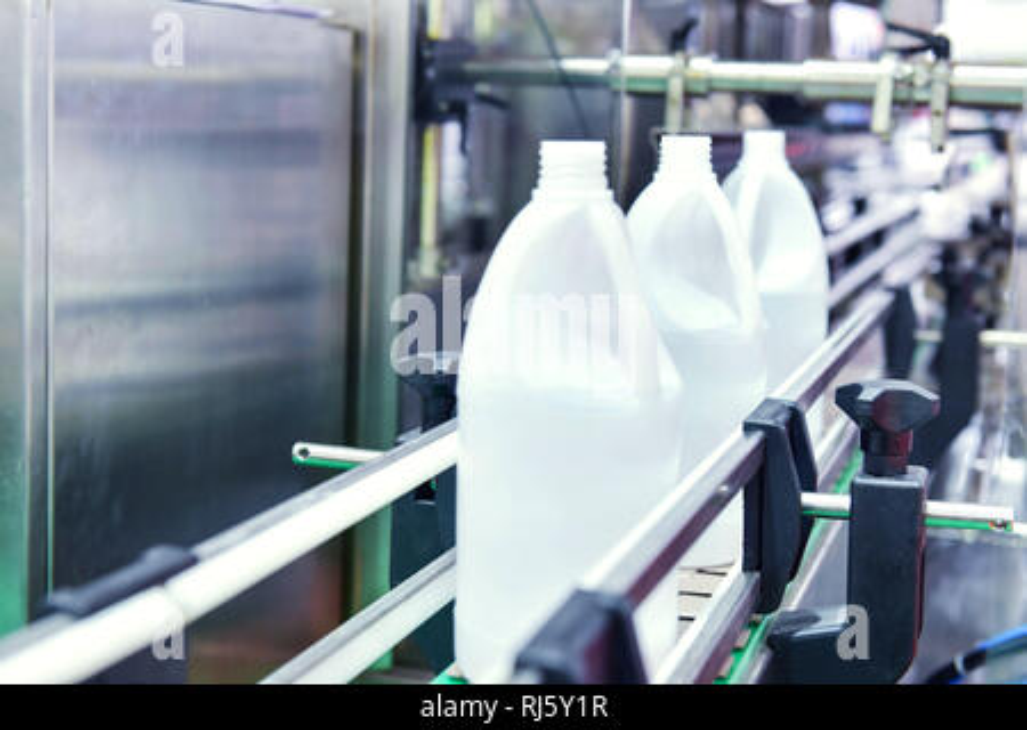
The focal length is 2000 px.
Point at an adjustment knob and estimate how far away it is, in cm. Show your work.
Position in the image: (886, 420)
Opposite edges: (886, 382), (888, 475)
Span in the image = sqrt((888 - 886)**2 + (475 - 382)**2) = 93 px
Actual span ~ 5.4 cm
Distance from the camera = focal length * actual span / span in the image = 2000 * 5.4 / 93 = 116.1 cm
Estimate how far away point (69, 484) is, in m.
1.496
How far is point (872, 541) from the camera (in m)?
1.151
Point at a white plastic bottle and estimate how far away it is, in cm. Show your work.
Position in the image: (558, 411)
Opposite edges: (503, 676), (599, 142)
Span in the image = sqrt((599 - 503)**2 + (676 - 142)**2) = 543 px
Actual span ~ 28.0 cm
Distance from the camera = focal length * actual span / span in the image = 2000 * 28.0 / 543 = 103.1 cm
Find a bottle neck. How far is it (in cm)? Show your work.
Position in the image: (573, 169)
Opposite edges: (539, 169), (605, 172)
Span in the image = sqrt((605 - 539)**2 + (172 - 169)**2) = 66 px
Actual span ~ 3.5 cm
Distance from the camera = focal length * actual span / span in the image = 2000 * 3.5 / 66 = 106.1 cm
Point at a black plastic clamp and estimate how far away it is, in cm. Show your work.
Position in the image: (427, 500)
Opposite edges: (430, 664), (432, 352)
Span in the image = sqrt((432 - 430)**2 + (664 - 352)**2) = 312 px
Actual span ~ 18.9 cm
Distance from the camera = focal length * actual span / span in the image = 2000 * 18.9 / 312 = 121.2 cm
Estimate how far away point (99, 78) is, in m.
1.469
